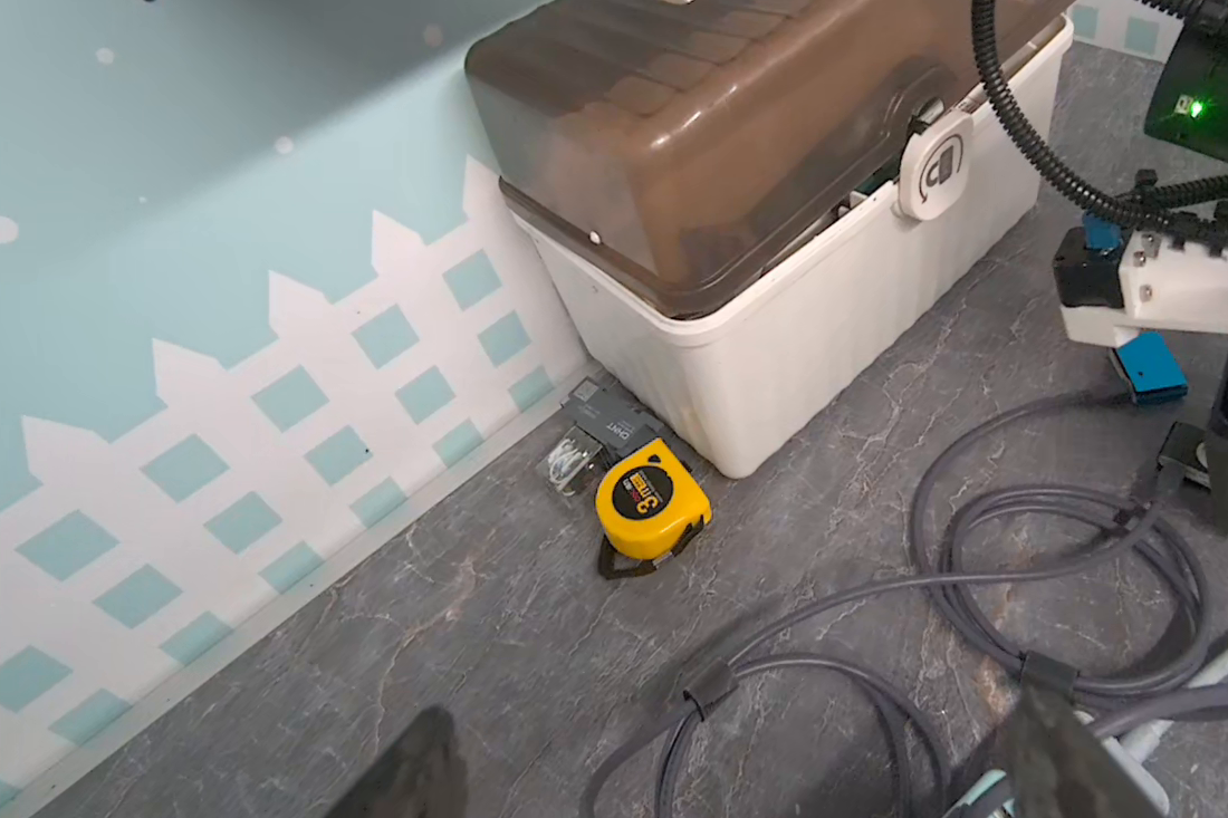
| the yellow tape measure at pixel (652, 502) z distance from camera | 16.2 inches |
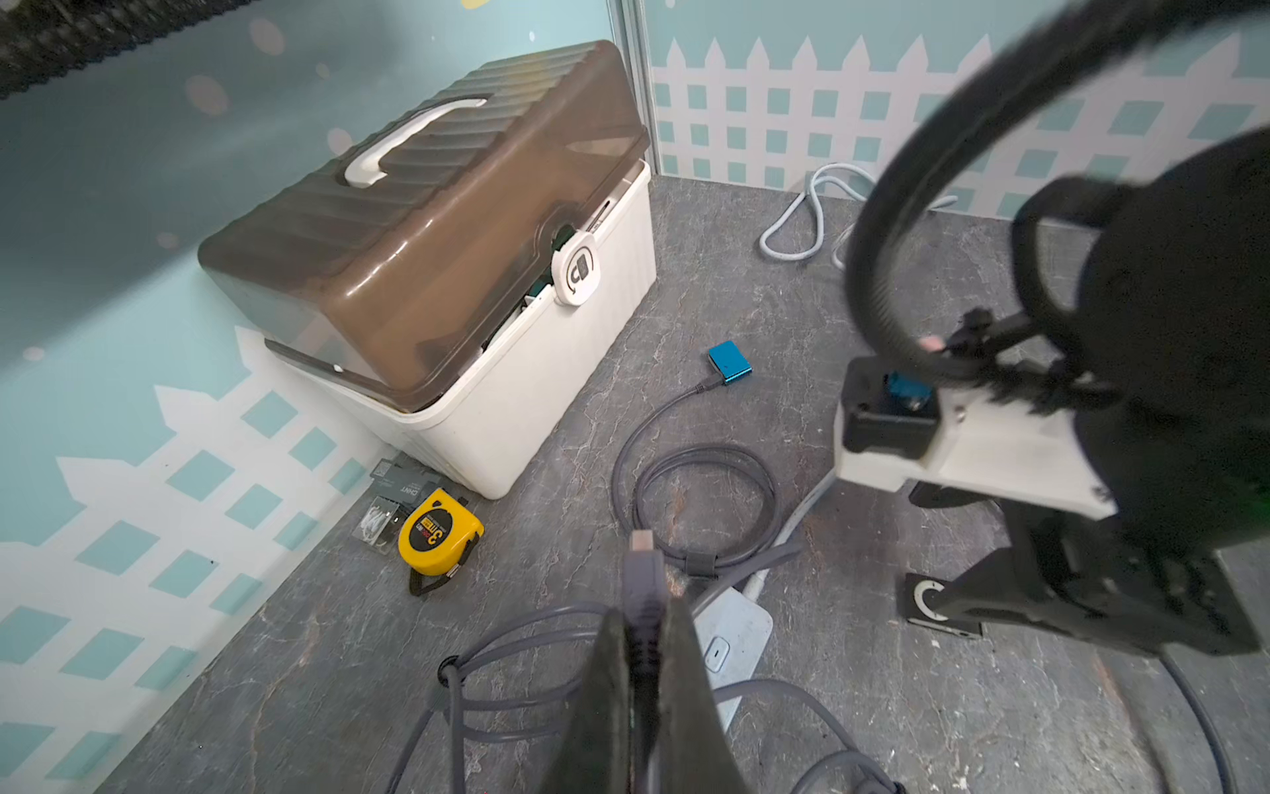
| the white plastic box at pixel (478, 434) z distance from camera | 13.0 inches |
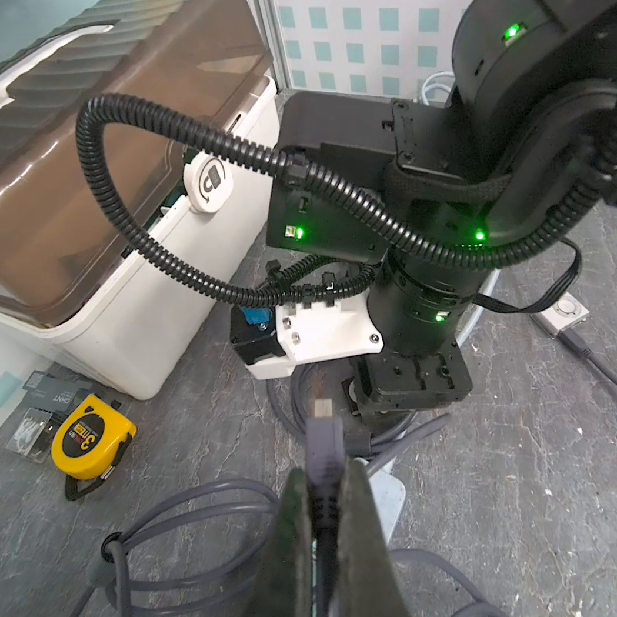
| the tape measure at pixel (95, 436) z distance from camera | 13.0 inches |
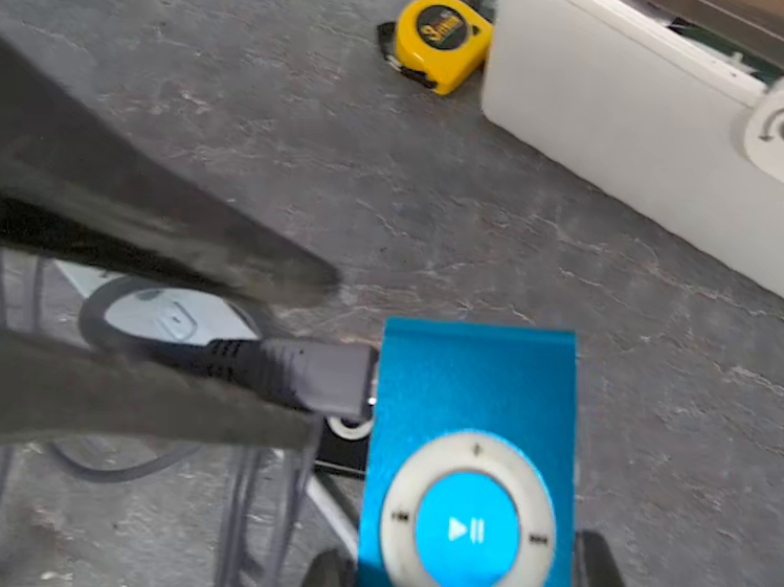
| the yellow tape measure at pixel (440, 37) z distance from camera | 17.3 inches |
